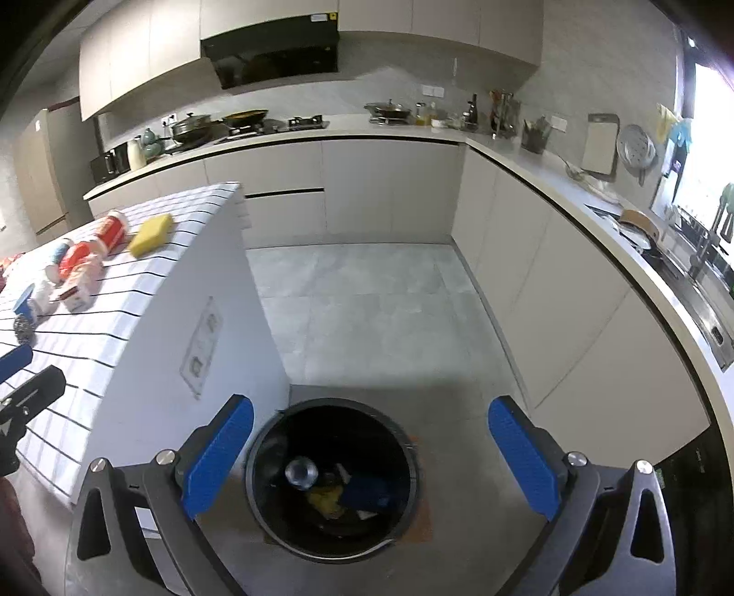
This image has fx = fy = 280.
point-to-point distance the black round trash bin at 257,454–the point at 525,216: 1.16 meters
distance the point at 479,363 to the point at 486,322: 0.29 meters
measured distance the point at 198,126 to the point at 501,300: 2.18 meters
